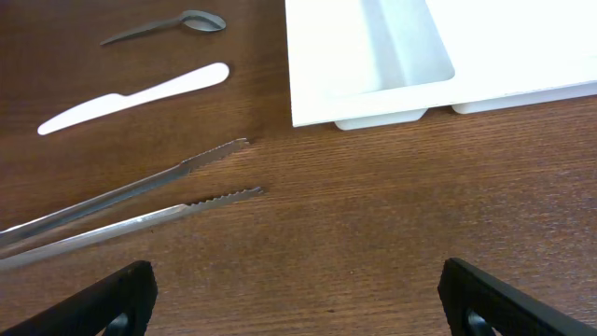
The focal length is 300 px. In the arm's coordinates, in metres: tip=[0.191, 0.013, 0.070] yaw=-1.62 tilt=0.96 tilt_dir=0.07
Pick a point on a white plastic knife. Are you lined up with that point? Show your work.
White plastic knife: at (203, 77)
Where the gripper would land if lowered vertically: (322, 299)
Error right in the image ≈ -0.097 m
Error up in the image ≈ 0.172 m
Image right, in the arm's axes = (cos(yaw), sin(yaw)) = (cos(-1.62), sin(-1.62)) = (-0.049, -0.999)
Image up, in the arm's axes = (-sin(yaw), cos(yaw)) = (0.999, -0.049)
Move = error right × image right + error up × image up = -0.097 × (-0.049, -0.999) + 0.172 × (0.999, -0.049) = (0.177, 0.088) m
Goal = tip + move = (0.191, 0.013) + (0.177, 0.088) = (0.368, 0.101) m
Distance to move = √(0.177² + 0.088²) = 0.198 m
Lined up (within 0.02 m)? 0.198 ≥ 0.02, so no
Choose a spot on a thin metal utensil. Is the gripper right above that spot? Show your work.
Thin metal utensil: at (177, 211)
Where the gripper would land if lowered vertically: (322, 299)
Error right in the image ≈ -0.096 m
Error up in the image ≈ 0.054 m
Image right, in the arm's axes = (cos(yaw), sin(yaw)) = (cos(-1.62), sin(-1.62)) = (-0.049, -0.999)
Image up, in the arm's axes = (-sin(yaw), cos(yaw)) = (0.999, -0.049)
Move = error right × image right + error up × image up = -0.096 × (-0.049, -0.999) + 0.054 × (0.999, -0.049) = (0.059, 0.093) m
Goal = tip + move = (0.191, 0.013) + (0.059, 0.093) = (0.250, 0.106) m
Distance to move = √(0.059² + 0.093²) = 0.110 m
Lined up (within 0.02 m)? 0.110 ≥ 0.02, so no
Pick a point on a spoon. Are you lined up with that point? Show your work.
Spoon: at (200, 20)
Where the gripper would land if lowered vertically: (322, 299)
Error right in the image ≈ -0.111 m
Error up in the image ≈ 0.247 m
Image right, in the arm's axes = (cos(yaw), sin(yaw)) = (cos(-1.62), sin(-1.62)) = (-0.049, -0.999)
Image up, in the arm's axes = (-sin(yaw), cos(yaw)) = (0.999, -0.049)
Move = error right × image right + error up × image up = -0.111 × (-0.049, -0.999) + 0.247 × (0.999, -0.049) = (0.252, 0.099) m
Goal = tip + move = (0.191, 0.013) + (0.252, 0.099) = (0.443, 0.112) m
Distance to move = √(0.252² + 0.099²) = 0.271 m
Lined up (within 0.02 m)? 0.271 ≥ 0.02, so no
